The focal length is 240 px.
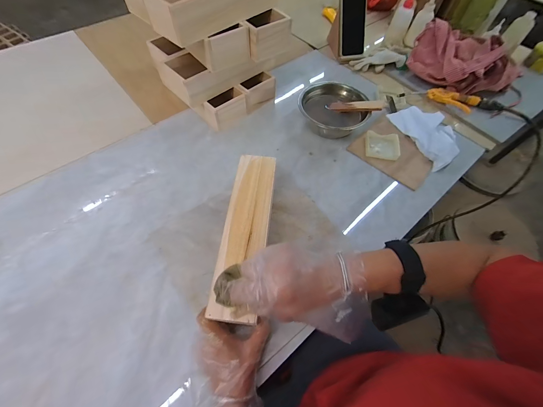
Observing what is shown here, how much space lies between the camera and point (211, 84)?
0.55 metres

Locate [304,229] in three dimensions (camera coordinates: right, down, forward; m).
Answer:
(0.064, 0.051, 0.469)

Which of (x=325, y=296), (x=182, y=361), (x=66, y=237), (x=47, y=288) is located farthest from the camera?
(x=66, y=237)

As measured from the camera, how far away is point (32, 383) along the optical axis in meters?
0.35

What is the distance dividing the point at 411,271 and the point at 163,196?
463 mm

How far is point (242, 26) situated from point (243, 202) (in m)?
0.39

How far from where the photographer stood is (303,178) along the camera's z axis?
1.783ft

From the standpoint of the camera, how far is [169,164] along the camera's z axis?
0.56 metres

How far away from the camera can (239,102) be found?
23.68 inches

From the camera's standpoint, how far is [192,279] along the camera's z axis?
0.41 meters

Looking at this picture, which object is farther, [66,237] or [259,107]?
[259,107]

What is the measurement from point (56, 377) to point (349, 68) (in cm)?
99.9

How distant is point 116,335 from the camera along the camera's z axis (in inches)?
14.92

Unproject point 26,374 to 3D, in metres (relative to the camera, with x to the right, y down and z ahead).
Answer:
(-0.357, 0.249, 0.351)

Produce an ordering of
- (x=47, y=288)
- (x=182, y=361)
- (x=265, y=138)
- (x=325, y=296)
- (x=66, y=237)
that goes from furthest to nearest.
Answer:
1. (x=265, y=138)
2. (x=66, y=237)
3. (x=47, y=288)
4. (x=182, y=361)
5. (x=325, y=296)

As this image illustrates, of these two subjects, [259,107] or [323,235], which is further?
[259,107]

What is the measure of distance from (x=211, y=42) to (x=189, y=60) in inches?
4.21

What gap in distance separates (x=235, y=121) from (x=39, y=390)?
1.995 ft

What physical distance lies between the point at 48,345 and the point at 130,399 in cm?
15.6

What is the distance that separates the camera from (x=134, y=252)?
1.466 feet

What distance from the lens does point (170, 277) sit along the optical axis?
0.42 meters

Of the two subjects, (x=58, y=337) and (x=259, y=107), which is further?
(x=259, y=107)

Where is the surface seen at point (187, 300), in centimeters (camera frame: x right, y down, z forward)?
(-13.9, 16.1, 39.9)
